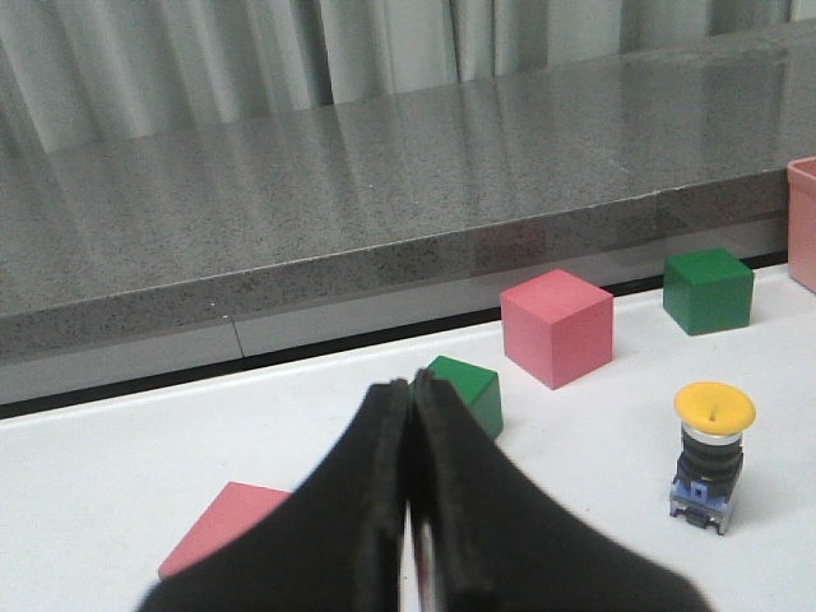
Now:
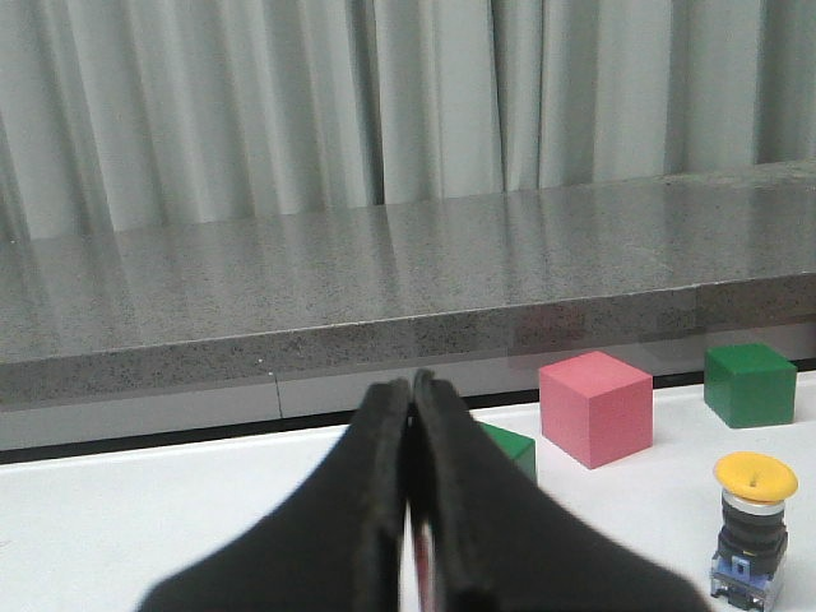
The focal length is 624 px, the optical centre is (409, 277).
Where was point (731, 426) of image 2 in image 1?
[689, 333]
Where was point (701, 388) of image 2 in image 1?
[660, 293]
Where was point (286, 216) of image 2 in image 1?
[228, 125]
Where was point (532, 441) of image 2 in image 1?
[495, 374]
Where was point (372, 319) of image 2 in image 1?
[327, 253]
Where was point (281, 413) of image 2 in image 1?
[241, 353]
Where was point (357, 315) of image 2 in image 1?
[310, 249]
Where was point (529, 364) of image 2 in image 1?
[491, 282]
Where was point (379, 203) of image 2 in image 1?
[327, 103]
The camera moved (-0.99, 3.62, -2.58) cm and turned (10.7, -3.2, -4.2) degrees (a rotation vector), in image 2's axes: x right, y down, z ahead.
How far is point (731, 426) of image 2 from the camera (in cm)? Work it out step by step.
Same point in image 1: (689, 333)
Lens distortion: small
Without the rotation = (689, 333) rotated by (-10.7, 3.2, 4.2) degrees = (734, 481)
Parallax in y = 481 - 426 = 55 px
Pixels from centre = 481 - 277 = 204 px
Depth = (focal length · move down - pixels from centre · move ahead) / parallax = (624 · 3.62 - 204 · (-2.58)) / 55 = (2258.88 - (-526.32)) / 55 = 2785.2 / 55 = 50.6 cm
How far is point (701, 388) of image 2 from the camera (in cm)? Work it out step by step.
Same point in image 1: (660, 293)
Lens distortion: small
Without the rotation = (660, 293) rotated by (-10.7, 3.2, 4.2) degrees = (702, 434)
Parallax in y = 434 - 388 = 46 px
Pixels from centre = 434 - 277 = 157 px
Depth = (focal length · move down - pixels from centre · move ahead) / parallax = (624 · 3.62 - 157 · (-2.58)) / 46 = (2258.88 - (-405.06)) / 46 = 2663.94 / 46 = 57.9 cm
